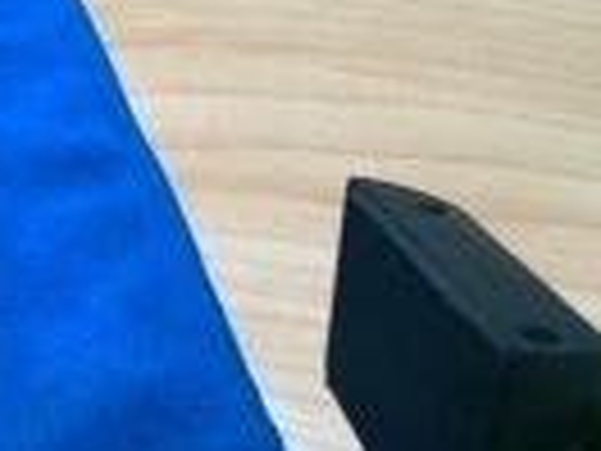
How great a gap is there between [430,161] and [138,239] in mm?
64

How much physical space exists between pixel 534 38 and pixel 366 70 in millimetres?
43

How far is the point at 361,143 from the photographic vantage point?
0.210m

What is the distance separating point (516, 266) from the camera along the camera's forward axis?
0.092 meters

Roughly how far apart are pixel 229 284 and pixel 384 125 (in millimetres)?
56

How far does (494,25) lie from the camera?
244mm

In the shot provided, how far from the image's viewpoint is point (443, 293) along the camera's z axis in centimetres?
8.7

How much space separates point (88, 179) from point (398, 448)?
0.358ft

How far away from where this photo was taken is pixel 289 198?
197mm

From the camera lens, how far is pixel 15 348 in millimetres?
160

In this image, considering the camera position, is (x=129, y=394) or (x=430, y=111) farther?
(x=430, y=111)

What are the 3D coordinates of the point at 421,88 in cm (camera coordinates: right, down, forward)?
(2.5, -3.0, 22.5)

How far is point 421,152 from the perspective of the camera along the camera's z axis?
8.35 inches

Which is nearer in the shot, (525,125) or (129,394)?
(129,394)

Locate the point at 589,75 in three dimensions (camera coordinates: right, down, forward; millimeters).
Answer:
(61, -33, 237)

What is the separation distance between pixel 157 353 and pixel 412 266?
81 mm

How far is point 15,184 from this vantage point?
7.23 inches

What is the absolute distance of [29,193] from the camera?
0.600 ft

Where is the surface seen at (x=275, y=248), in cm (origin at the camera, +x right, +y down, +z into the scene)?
(-0.5, 0.4, 18.8)
